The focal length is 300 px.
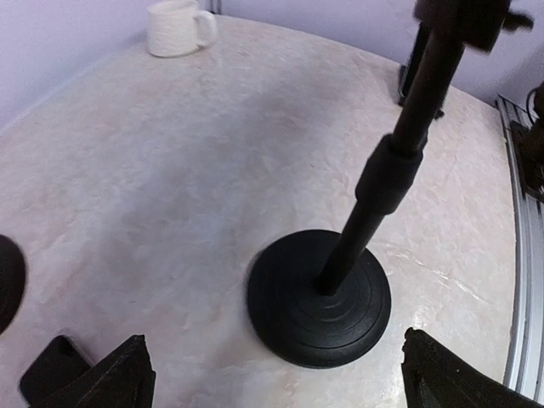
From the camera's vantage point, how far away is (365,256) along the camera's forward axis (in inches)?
9.14

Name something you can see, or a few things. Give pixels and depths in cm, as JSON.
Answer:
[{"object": "white mug", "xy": [178, 28], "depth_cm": 42.1}]

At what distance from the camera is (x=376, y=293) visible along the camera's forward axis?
0.700ft

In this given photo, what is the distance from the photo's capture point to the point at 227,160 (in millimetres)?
309

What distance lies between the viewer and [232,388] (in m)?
0.178

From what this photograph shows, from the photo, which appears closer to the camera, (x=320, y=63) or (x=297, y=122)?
(x=297, y=122)

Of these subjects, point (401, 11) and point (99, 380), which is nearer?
point (99, 380)

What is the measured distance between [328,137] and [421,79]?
25.8 centimetres

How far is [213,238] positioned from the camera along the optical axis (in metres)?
0.251

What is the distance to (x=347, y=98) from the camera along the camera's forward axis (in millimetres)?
402

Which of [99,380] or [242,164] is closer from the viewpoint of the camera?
[99,380]

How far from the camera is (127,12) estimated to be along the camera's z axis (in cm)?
47.6

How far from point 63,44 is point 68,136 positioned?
0.759 feet

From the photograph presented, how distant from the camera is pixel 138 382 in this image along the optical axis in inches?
3.22

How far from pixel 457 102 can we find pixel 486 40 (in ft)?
1.588

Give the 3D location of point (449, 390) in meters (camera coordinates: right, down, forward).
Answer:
(0.048, 0.051, 0.061)

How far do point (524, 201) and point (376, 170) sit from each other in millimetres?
354

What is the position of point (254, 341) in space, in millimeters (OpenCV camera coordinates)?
(-13, 98, 201)
